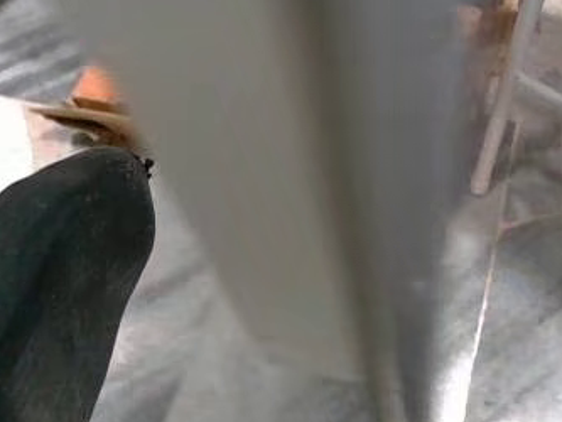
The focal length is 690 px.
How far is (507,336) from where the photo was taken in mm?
767

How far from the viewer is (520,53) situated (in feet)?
2.19

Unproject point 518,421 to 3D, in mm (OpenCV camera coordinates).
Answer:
(251, 221, 725)

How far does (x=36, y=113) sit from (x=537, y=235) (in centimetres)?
73.1

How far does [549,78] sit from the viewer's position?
35.70 inches

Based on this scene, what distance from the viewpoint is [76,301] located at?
0.254ft

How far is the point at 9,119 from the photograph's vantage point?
1.05m

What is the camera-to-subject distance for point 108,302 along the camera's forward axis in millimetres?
91

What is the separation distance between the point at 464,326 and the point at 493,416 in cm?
10.0

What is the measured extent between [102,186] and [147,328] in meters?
0.79

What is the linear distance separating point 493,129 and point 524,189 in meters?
0.12

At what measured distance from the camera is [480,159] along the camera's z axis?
81.3 cm

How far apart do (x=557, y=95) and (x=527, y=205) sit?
14.2cm

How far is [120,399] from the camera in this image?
811 mm

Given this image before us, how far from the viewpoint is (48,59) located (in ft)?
3.63

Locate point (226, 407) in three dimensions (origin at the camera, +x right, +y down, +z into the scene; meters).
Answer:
(-0.059, 0.216, 0.785)

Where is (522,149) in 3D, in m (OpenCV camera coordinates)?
(0.312, -0.079, 0.864)
